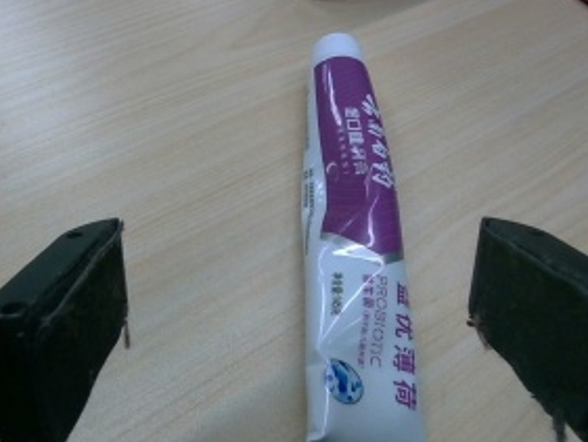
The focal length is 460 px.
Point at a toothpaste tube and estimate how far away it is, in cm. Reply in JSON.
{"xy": [354, 241], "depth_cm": 15.5}
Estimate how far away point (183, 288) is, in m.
0.169
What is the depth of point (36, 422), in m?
0.066
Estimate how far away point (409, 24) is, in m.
0.293
